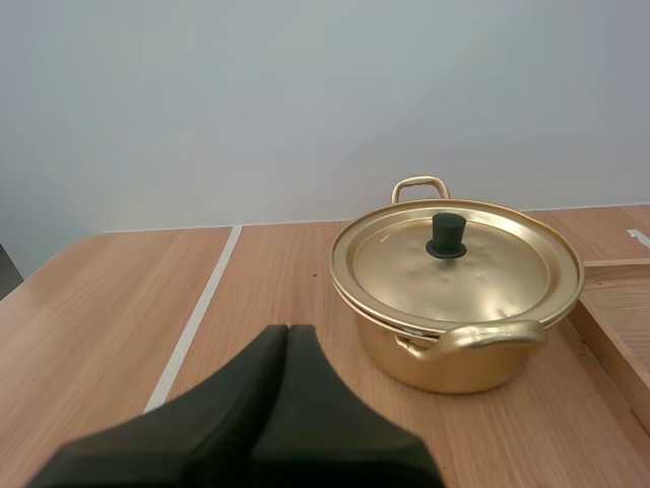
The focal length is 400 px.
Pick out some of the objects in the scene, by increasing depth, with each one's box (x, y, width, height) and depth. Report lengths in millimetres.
- gold pot with lid: [330, 176, 254, 217]; 244 mm
- wooden tray: [569, 258, 81, 173]; 305 mm

